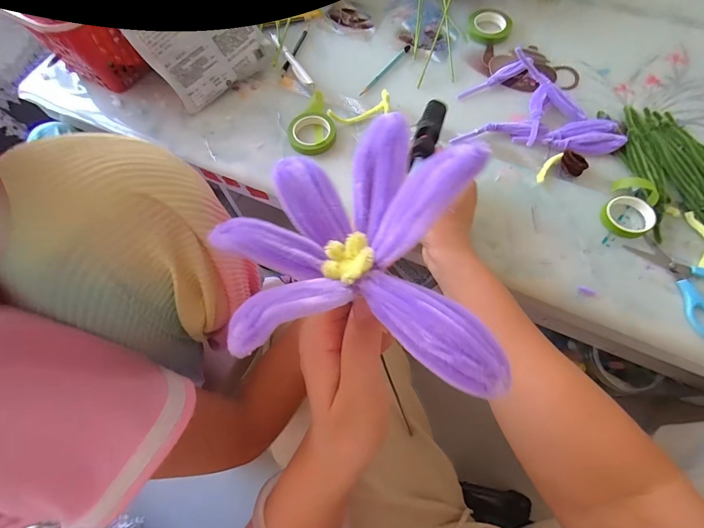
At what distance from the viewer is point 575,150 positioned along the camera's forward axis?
435 millimetres

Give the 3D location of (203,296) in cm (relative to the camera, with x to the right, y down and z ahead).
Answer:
(-9.0, 1.9, 20.7)

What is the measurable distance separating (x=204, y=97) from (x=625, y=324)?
0.589 m

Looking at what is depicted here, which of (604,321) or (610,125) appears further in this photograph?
(610,125)

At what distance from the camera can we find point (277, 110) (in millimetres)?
482

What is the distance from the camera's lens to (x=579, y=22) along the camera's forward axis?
1.782 ft

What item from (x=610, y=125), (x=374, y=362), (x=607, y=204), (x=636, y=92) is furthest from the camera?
(x=636, y=92)

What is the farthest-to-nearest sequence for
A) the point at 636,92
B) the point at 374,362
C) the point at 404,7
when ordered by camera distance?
the point at 404,7 → the point at 636,92 → the point at 374,362

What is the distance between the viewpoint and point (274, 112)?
1.579 feet

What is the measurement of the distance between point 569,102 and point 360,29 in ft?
1.105

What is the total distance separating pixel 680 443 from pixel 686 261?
0.218m

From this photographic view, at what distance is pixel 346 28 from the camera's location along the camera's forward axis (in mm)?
554

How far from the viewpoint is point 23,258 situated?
0.142m

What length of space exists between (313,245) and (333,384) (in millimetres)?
72

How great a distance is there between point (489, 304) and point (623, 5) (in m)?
0.629

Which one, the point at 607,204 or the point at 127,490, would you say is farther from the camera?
the point at 607,204

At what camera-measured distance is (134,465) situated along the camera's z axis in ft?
0.583

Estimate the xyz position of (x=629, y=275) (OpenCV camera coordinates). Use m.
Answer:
(0.307, 0.013, 0.376)

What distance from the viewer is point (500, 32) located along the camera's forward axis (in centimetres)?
53.3

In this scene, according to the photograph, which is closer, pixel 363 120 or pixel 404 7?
pixel 363 120

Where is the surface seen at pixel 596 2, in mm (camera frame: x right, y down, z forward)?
(403, -431, 563)

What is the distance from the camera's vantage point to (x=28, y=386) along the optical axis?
0.518ft

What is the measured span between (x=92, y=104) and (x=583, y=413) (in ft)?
2.489
